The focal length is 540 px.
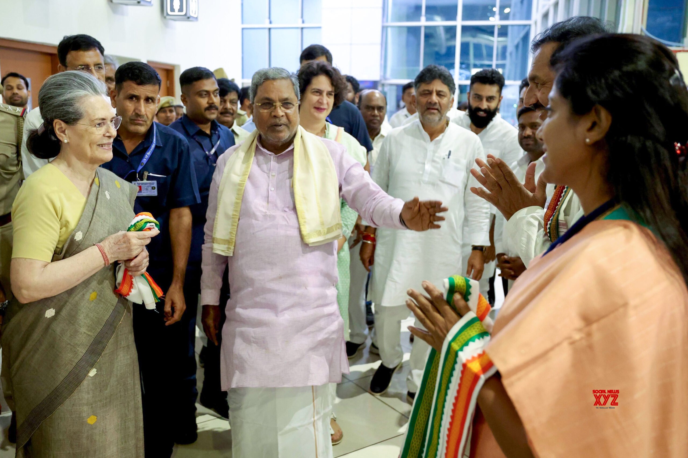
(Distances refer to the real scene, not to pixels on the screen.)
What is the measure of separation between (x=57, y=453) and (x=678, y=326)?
70.6 inches

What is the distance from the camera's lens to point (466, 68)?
1328 cm

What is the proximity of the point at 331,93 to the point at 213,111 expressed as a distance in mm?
684

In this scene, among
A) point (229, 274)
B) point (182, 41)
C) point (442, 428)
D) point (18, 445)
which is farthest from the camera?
point (182, 41)

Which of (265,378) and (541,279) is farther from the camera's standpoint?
(265,378)

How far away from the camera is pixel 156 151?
2312 millimetres

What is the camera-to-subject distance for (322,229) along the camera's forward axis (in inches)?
82.2

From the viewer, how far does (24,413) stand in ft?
5.78

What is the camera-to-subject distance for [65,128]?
1.77 m

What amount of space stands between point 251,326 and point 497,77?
2960mm

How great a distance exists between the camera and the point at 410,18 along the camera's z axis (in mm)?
13453

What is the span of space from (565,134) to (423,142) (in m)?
2.18

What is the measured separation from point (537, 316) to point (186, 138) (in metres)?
2.51

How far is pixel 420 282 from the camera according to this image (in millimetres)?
3312

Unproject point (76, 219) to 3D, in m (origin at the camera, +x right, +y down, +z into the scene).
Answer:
(-0.87, -0.03, 1.76)

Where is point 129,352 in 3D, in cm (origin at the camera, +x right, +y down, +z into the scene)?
(-76, 44, 193)

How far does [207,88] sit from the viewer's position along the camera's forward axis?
10.3 feet

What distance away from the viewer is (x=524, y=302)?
100cm

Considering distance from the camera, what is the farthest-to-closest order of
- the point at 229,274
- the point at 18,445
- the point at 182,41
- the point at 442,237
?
the point at 182,41 > the point at 442,237 > the point at 229,274 > the point at 18,445

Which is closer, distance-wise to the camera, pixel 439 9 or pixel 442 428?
pixel 442 428

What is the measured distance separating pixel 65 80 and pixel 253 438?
147cm

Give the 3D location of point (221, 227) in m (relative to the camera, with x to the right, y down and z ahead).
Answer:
(-0.48, -0.01, 2.12)

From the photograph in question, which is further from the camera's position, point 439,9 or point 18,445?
point 439,9
